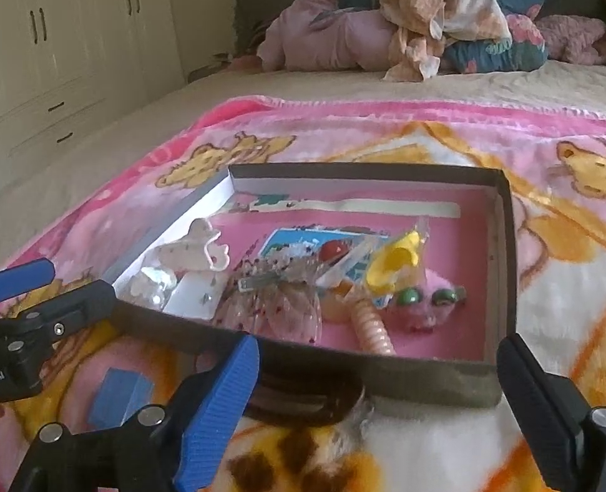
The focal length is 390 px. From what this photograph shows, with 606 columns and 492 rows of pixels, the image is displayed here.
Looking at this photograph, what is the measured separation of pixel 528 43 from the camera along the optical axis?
34.11 inches

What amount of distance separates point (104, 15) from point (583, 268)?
2.843m

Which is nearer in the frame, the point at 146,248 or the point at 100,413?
the point at 100,413

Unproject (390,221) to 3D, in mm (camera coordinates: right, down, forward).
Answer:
(78, -22, 336)

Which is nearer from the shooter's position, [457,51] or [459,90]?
[459,90]

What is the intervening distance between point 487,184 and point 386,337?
7.79 inches

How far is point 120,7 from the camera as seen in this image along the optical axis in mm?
2075

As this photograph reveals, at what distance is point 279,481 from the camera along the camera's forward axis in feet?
0.532

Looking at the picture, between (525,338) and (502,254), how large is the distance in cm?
7.3

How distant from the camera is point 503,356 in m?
0.096

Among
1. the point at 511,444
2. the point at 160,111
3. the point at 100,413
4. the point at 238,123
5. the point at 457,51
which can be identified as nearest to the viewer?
the point at 511,444

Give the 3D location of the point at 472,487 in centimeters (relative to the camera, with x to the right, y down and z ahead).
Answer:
(7.1, 11.2, 13.6)

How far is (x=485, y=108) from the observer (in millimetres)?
577

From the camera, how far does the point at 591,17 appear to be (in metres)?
1.137

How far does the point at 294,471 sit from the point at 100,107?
265.2cm

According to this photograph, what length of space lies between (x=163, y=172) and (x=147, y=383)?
17.75 inches

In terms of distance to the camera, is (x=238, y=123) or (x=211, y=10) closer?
(x=238, y=123)

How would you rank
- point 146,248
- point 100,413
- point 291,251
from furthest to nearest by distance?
point 146,248, point 291,251, point 100,413

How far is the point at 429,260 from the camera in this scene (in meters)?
0.282

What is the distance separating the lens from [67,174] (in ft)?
2.725

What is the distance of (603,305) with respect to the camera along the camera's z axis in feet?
0.644

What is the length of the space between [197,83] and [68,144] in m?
1.082

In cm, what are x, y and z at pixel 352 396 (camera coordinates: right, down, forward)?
(2.2, 7.4, 17.6)
